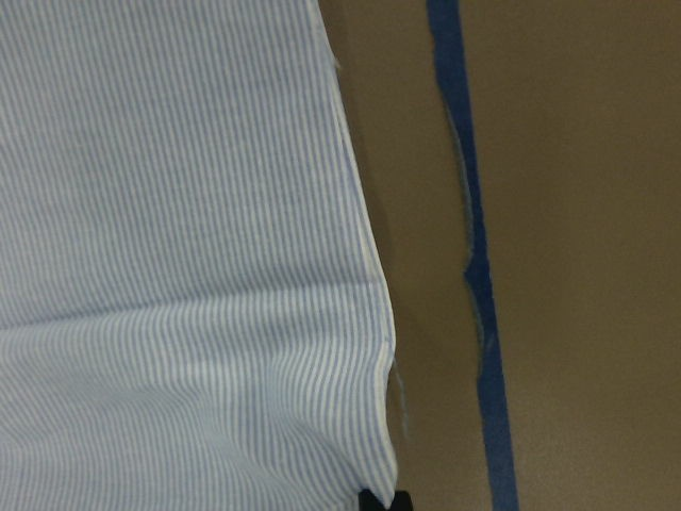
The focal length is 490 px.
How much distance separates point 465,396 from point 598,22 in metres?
0.131

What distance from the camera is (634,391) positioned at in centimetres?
17.5

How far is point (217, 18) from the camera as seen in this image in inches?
6.21

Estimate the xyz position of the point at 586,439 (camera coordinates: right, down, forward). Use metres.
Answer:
(0.090, 0.068, 0.180)

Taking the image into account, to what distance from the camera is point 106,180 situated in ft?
0.566

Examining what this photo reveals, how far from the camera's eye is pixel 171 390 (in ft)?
0.600

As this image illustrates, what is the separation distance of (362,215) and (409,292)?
0.032 meters

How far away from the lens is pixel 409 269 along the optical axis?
0.172 m

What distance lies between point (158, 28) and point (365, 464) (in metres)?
0.154

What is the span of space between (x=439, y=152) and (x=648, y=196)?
7.0cm

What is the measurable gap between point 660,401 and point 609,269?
53 mm

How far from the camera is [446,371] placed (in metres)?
0.178

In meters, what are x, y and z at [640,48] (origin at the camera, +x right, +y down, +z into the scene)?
(0.093, -0.064, 0.152)

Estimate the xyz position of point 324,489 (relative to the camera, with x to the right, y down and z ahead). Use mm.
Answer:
(-6, 78, 163)

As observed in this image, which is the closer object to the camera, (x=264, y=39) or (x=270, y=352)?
(x=264, y=39)

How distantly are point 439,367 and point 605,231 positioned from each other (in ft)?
0.240

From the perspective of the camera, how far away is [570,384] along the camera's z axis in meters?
0.176

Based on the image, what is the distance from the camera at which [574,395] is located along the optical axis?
0.581 ft

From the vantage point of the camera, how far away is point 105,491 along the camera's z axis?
197mm
